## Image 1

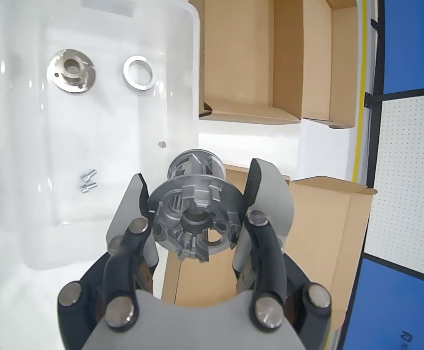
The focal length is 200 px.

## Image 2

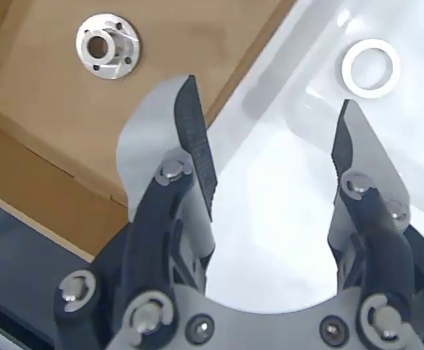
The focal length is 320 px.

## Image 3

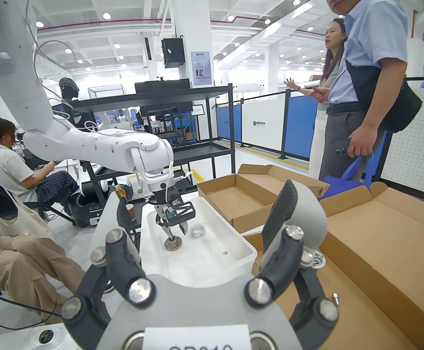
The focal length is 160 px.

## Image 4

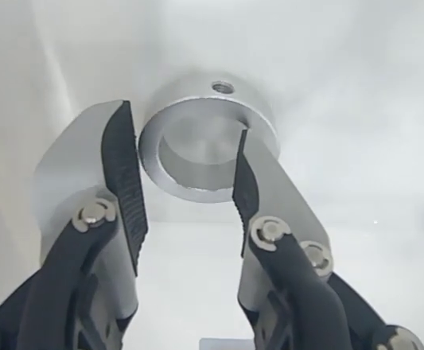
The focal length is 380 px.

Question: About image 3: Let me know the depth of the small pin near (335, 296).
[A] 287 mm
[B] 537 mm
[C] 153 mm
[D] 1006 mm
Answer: A

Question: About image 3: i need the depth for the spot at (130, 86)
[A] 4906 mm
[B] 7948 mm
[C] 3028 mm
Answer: A

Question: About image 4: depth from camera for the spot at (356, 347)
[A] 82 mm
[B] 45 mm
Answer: A

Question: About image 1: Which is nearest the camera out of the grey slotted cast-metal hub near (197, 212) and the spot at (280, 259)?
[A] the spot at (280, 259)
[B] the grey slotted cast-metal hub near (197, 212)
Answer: A

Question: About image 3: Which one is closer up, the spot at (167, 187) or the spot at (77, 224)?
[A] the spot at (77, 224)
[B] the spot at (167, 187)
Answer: B

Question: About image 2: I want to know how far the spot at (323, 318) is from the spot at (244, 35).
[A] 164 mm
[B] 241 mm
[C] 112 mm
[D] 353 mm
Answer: B

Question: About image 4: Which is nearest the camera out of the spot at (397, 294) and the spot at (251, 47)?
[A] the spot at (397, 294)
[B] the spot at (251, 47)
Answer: B

